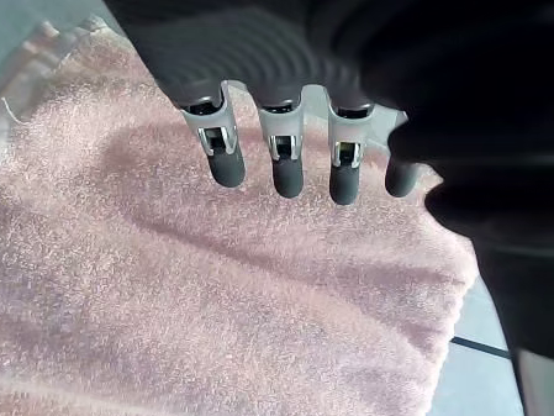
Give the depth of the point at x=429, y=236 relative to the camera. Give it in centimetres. That's 23.2 cm.
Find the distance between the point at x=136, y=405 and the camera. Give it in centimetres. Somewhere near 22.2 cm.
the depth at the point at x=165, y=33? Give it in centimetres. Around 8.2 cm.
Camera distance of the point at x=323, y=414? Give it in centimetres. It's about 23.1 cm away.
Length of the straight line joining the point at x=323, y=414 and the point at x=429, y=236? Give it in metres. Roughly 0.134 m in a straight line.
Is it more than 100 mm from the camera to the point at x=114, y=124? Yes.
